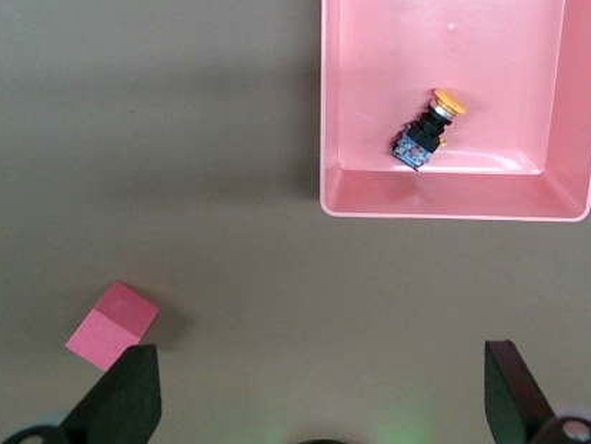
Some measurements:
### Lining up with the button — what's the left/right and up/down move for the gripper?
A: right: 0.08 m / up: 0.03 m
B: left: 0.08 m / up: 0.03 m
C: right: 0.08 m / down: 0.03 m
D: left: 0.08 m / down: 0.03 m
A

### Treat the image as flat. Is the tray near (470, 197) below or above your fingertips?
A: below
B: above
B

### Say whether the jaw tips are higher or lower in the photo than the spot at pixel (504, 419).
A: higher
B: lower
A

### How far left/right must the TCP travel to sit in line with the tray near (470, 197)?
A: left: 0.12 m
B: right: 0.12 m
B

